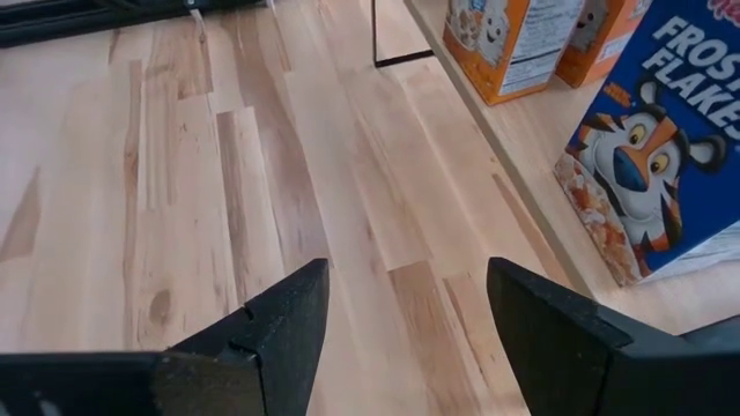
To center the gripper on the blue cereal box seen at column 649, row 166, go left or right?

Right

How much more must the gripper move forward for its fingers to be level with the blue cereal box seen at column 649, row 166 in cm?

4.4 centimetres

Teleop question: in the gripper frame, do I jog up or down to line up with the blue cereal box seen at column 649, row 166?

Up

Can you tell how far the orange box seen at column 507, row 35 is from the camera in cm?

19.8 centimetres

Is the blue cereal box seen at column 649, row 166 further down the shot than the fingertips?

No

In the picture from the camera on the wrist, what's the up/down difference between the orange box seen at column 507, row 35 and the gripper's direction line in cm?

Up: 7.2 centimetres

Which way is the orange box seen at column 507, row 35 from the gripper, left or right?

Right

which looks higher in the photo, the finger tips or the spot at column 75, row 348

The finger tips

